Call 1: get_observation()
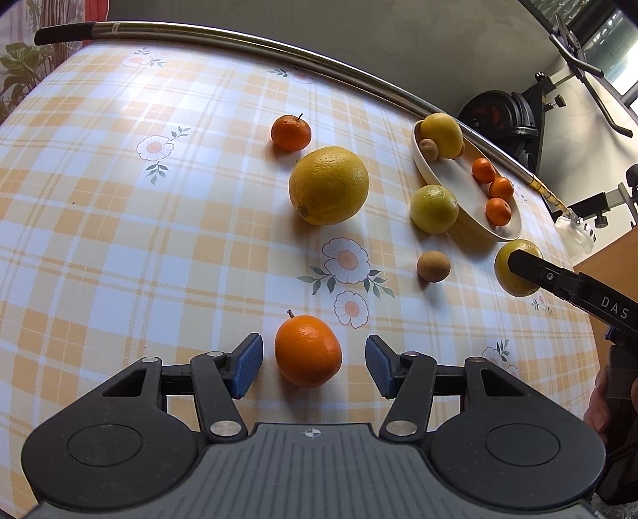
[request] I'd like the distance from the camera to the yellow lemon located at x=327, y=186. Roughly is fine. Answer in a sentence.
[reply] Judging by eye, the yellow lemon located at x=327, y=186 is 0.19 m from the camera.
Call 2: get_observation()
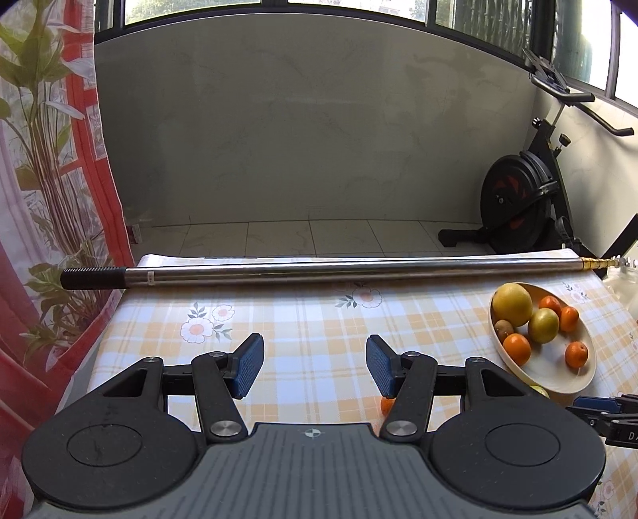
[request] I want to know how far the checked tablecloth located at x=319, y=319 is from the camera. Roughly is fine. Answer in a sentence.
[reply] Measured from the camera, the checked tablecloth located at x=319, y=319 is 0.34 m away.
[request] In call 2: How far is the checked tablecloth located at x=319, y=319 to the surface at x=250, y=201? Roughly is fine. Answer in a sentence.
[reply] The estimated distance from the surface at x=250, y=201 to the checked tablecloth located at x=319, y=319 is 1.13 m.
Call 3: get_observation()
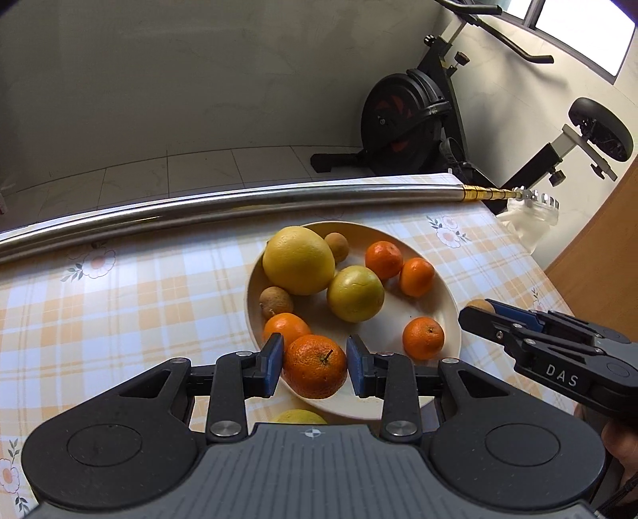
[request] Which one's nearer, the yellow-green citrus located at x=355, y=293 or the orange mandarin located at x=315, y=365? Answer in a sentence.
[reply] Comparing the yellow-green citrus located at x=355, y=293 with the orange mandarin located at x=315, y=365, the nearer to the camera is the orange mandarin.
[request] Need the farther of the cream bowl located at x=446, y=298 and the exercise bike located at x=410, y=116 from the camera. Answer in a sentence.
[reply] Between the cream bowl located at x=446, y=298 and the exercise bike located at x=410, y=116, the object deeper in the scene is the exercise bike.
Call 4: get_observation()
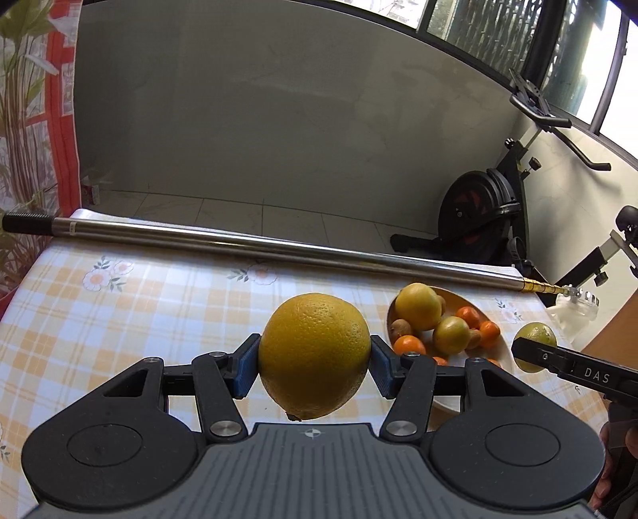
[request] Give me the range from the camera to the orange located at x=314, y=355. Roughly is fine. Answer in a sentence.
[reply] The camera is separated from the orange located at x=314, y=355 by 0.11 m.
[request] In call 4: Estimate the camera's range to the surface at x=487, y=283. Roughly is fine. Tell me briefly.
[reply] The surface at x=487, y=283 is at a depth of 0.48 m.
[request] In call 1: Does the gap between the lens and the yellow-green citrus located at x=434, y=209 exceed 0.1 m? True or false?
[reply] True.
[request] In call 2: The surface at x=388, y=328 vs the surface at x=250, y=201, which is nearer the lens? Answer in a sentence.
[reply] For the surface at x=388, y=328 versus the surface at x=250, y=201, closer to the camera is the surface at x=388, y=328.
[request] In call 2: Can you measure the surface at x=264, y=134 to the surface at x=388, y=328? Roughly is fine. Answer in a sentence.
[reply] Between the surface at x=264, y=134 and the surface at x=388, y=328, the distance is 1.09 m.
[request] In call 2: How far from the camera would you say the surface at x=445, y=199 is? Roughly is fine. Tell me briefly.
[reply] The depth at the surface at x=445, y=199 is 1.45 m.
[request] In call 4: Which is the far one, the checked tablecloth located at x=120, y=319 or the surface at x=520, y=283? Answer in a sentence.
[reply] Seen from the camera, of the checked tablecloth located at x=120, y=319 and the surface at x=520, y=283 the further one is the surface at x=520, y=283.
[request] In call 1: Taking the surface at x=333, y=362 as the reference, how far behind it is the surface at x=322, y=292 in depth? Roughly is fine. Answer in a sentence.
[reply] The additional distance from the camera to the surface at x=322, y=292, beyond the surface at x=333, y=362, is 0.06 m.
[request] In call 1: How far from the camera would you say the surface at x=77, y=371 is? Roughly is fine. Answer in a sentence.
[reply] Looking through the camera, the surface at x=77, y=371 is about 0.12 m away.
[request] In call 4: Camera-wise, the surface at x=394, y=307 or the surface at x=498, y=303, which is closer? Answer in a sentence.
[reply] Of the surface at x=394, y=307 and the surface at x=498, y=303, nearest the camera position is the surface at x=394, y=307.
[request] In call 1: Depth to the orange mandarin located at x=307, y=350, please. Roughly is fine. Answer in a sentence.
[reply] The distance between the lens and the orange mandarin located at x=307, y=350 is 0.14 m.
